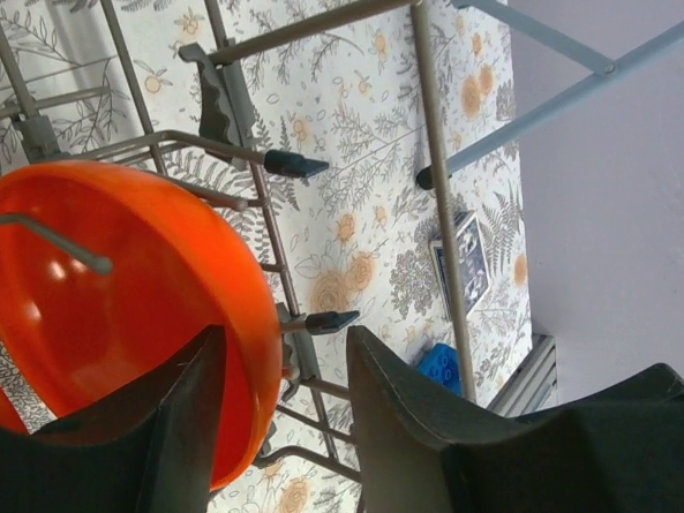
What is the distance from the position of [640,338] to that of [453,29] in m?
0.470

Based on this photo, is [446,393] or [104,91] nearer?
[446,393]

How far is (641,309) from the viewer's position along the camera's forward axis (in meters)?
0.660

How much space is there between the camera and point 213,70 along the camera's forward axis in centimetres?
17.9

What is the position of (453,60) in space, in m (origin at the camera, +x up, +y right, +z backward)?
(0.184, 0.104, -0.480)

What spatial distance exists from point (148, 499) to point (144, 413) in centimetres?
1.6

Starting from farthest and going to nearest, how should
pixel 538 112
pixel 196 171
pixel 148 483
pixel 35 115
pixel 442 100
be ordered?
pixel 442 100 > pixel 538 112 > pixel 196 171 > pixel 35 115 > pixel 148 483

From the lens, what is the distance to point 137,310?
0.162 meters

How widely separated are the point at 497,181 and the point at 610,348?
314mm

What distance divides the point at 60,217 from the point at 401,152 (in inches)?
12.53

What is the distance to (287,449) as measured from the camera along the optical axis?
0.266 m

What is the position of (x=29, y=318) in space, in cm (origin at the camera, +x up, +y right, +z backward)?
(-2.1, -10.5, -15.6)

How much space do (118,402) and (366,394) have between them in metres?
0.051

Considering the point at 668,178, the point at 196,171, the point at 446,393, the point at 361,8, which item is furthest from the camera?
the point at 668,178

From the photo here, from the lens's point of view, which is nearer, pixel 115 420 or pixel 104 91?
pixel 115 420

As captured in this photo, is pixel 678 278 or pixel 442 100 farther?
pixel 678 278

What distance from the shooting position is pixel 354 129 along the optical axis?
14.64 inches

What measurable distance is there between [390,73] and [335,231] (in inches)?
5.55

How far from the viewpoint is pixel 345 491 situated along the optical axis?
390 mm

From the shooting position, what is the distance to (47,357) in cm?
15.9

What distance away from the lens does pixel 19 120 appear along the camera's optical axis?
0.169 metres

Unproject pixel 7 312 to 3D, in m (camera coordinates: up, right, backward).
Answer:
(-0.019, -0.110, -0.153)

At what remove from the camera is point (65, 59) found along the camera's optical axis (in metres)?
0.210
